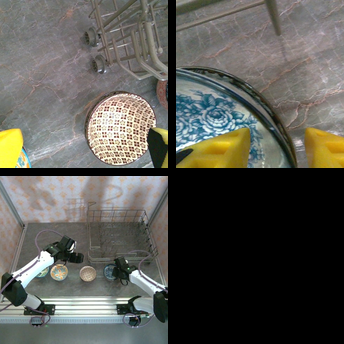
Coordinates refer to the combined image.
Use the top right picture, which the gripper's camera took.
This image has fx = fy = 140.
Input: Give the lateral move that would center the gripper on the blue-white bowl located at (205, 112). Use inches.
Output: 2.0 inches left
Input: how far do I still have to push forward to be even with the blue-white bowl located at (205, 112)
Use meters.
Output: 0.011 meters
